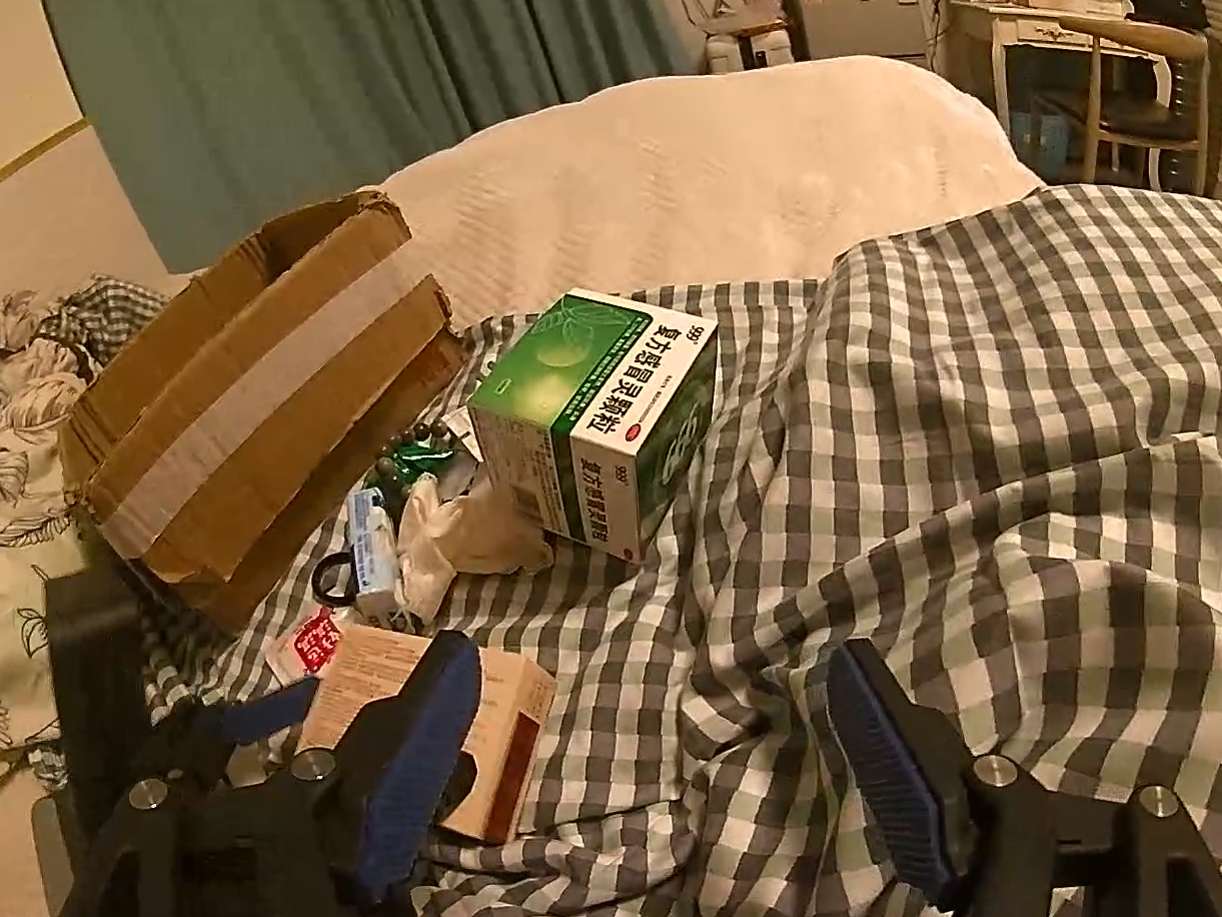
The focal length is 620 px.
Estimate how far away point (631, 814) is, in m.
0.200
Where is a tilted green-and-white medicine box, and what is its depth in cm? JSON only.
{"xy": [602, 421], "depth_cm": 23.2}
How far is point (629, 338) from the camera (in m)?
0.262
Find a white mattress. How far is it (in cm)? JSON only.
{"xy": [708, 161], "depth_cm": 50.7}
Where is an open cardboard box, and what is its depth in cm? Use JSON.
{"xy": [257, 401], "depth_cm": 29.7}
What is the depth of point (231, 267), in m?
0.434
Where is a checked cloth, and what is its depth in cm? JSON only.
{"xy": [1008, 512], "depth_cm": 18.2}
